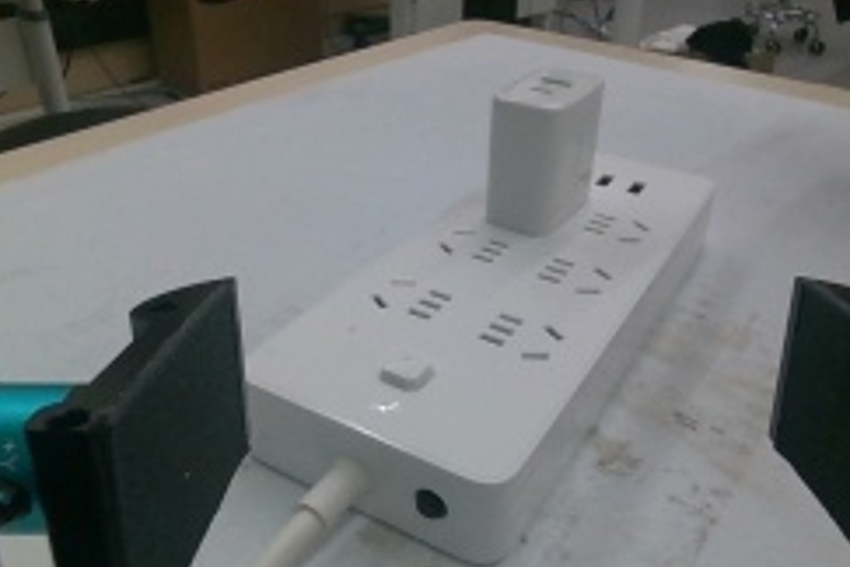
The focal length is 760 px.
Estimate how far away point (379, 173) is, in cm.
40.2
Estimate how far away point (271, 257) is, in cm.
32.4
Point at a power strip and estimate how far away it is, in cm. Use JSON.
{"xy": [442, 376], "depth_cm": 21.1}
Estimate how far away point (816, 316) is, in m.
0.099
